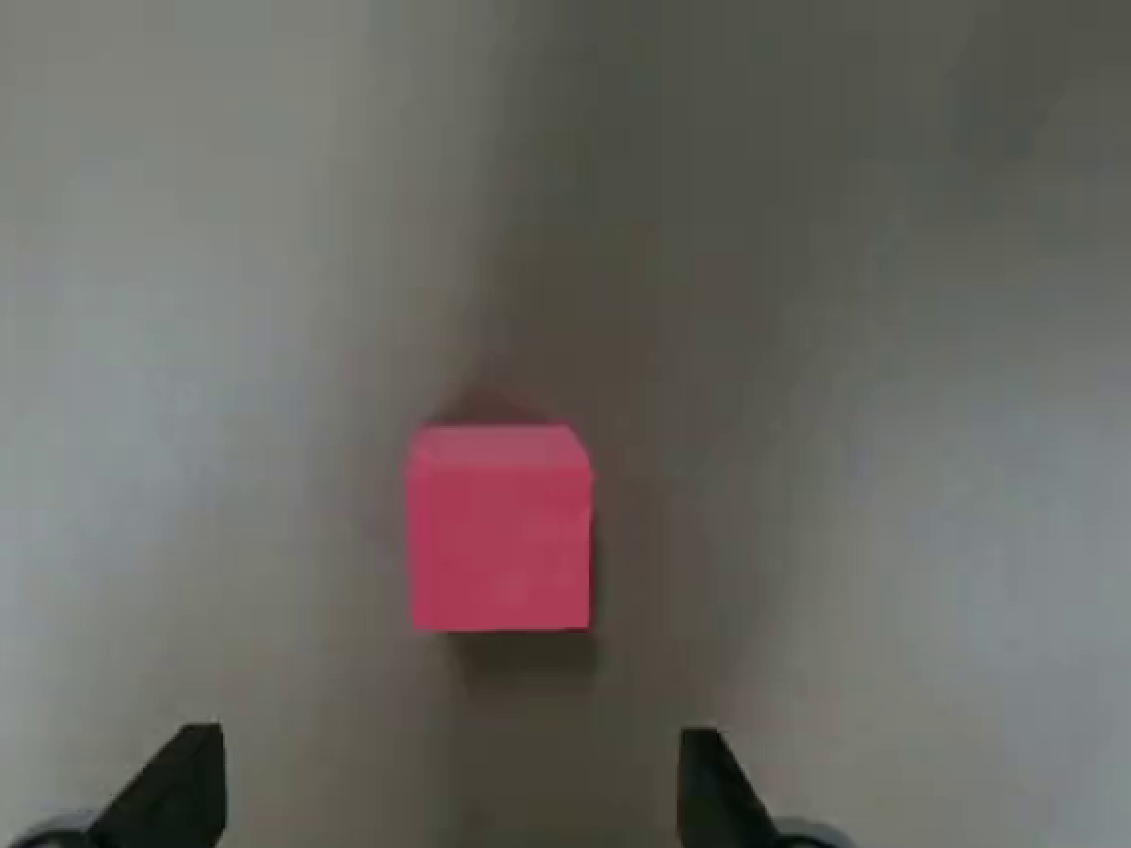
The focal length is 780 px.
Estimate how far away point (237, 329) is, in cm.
29.0
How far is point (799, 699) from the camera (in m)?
0.341
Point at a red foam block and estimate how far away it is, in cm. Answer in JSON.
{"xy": [498, 528], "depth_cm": 25.2}
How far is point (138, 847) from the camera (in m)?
0.108
